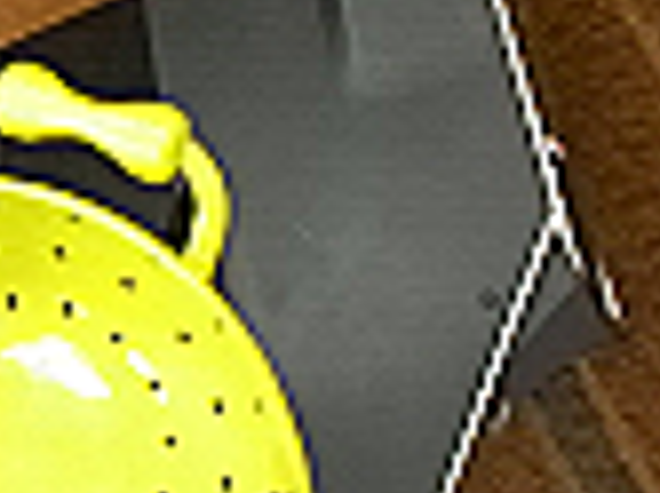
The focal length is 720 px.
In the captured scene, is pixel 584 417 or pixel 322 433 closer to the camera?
pixel 322 433

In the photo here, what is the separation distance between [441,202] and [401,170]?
0.031m

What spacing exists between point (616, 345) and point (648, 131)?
190 millimetres

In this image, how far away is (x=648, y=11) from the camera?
0.679 m

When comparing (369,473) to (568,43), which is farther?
(568,43)

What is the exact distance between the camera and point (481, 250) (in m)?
0.426

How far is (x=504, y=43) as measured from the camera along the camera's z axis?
43.3 cm

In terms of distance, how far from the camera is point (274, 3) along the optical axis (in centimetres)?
47.5

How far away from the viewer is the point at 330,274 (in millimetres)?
447

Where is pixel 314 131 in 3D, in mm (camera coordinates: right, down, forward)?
(-11, -74, 462)

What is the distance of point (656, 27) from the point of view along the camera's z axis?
678mm

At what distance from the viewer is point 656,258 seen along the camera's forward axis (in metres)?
0.684

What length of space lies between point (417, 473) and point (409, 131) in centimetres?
19.7

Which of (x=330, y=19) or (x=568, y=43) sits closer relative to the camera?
(x=330, y=19)

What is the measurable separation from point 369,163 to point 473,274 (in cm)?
9.0

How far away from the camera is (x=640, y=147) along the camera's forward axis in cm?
68.3

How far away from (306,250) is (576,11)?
396 millimetres

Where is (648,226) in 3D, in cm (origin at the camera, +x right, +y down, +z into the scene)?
(27.0, -1.9, 68.4)

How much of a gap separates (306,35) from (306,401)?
233 millimetres

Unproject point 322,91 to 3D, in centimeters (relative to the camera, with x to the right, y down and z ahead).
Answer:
(-0.6, -10.0, 46.4)

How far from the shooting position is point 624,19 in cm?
68.2
